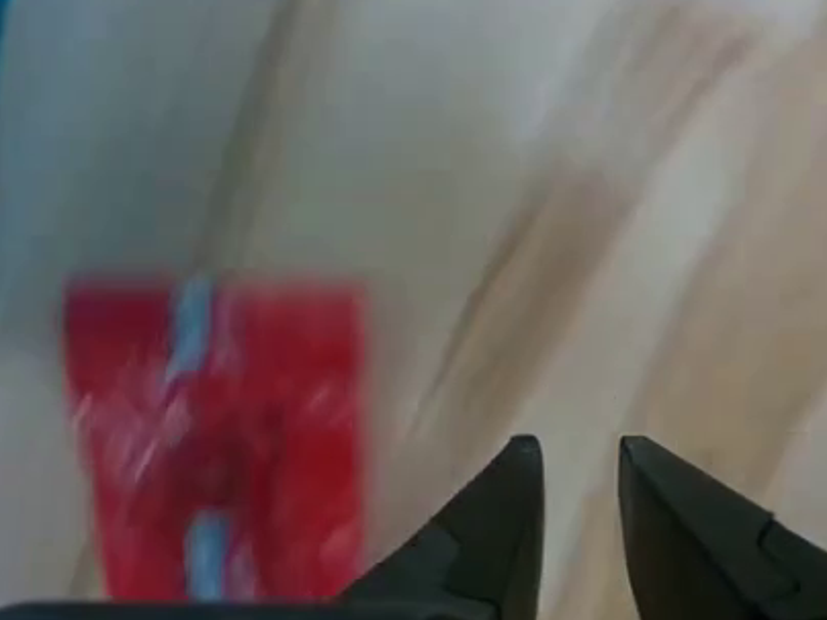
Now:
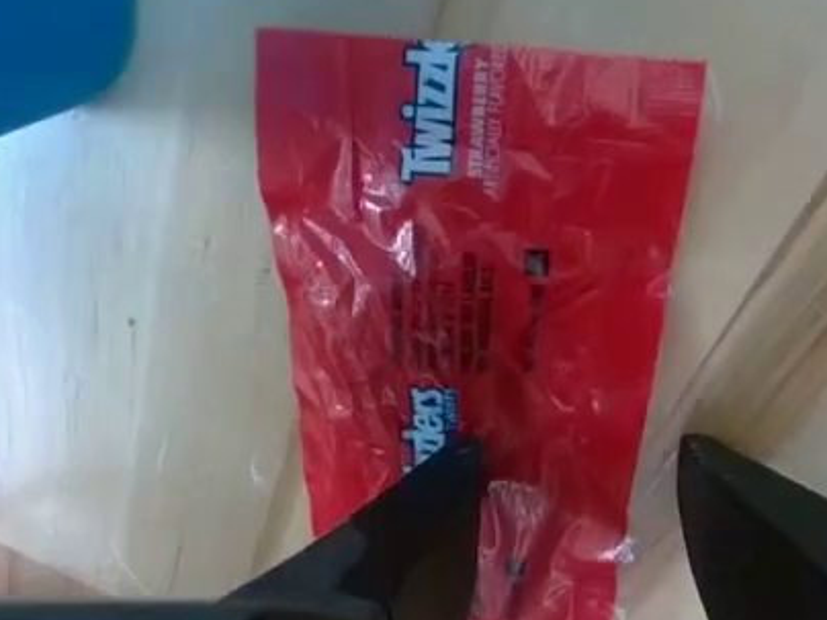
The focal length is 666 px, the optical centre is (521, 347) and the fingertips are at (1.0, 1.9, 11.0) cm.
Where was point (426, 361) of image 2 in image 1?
[196, 493]
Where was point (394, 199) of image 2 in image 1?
[168, 385]
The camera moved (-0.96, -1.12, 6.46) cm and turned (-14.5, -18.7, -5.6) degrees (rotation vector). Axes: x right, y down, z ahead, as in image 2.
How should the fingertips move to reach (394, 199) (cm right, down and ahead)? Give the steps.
Match in image 1: (168, 385)
Lens distortion: too large to triangulate
Depth by eye ≈ 9.2 cm
Right of the camera = (x − centre x) × depth / focal length = (394 − 521) × 9.2 / 666 = -1.8 cm
Down from the camera = (y − centre y) × depth / focal length = (199 − 347) × 9.2 / 666 = -2.0 cm
From the fingertips = (right, down, depth) − fingertips = (-1.8, -2.0, 9.2) − (1.0, 1.9, 11.0) = (-2.8, -3.9, -1.8) cm
Between the fingers? no
